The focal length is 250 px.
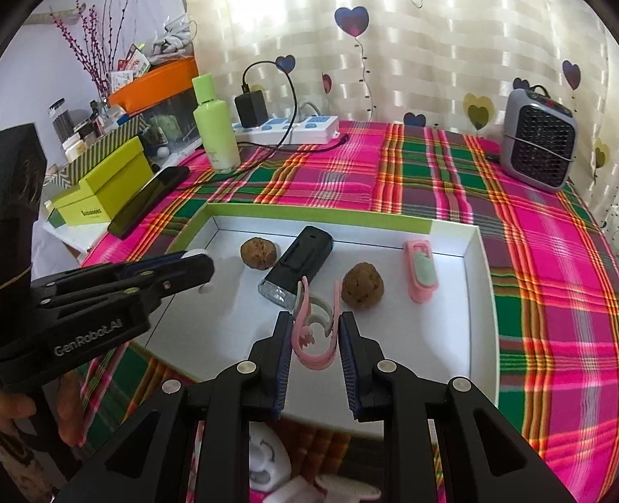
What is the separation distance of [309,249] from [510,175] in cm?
31.2

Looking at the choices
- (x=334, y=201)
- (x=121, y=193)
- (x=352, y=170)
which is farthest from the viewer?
(x=121, y=193)

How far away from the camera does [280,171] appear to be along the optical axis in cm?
31.3

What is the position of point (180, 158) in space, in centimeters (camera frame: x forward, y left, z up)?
(46.7, 28.3, 20.6)

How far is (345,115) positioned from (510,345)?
1.583ft

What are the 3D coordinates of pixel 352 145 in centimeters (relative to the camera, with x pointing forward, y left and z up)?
(35.1, -6.5, 16.2)

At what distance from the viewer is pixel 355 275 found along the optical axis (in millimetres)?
157

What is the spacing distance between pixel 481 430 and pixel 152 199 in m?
0.415

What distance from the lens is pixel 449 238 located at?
171 millimetres

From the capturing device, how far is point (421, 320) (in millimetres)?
152

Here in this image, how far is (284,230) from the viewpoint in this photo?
22.0 centimetres

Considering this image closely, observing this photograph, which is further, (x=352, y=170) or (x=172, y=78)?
(x=172, y=78)

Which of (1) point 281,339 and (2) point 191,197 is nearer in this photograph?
(1) point 281,339

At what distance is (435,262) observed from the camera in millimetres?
181

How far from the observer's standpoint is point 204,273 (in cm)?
14.6

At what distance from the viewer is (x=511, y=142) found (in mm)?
222

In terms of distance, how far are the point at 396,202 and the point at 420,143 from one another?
0.180m

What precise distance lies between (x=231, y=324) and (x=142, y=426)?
12.8cm

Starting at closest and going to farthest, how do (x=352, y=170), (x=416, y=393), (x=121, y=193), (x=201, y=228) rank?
(x=416, y=393)
(x=201, y=228)
(x=352, y=170)
(x=121, y=193)

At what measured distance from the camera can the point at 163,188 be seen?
329mm

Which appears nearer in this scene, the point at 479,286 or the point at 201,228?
the point at 479,286

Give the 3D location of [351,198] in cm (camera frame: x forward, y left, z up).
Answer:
(25.4, -4.4, 5.5)

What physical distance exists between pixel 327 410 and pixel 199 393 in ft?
0.285
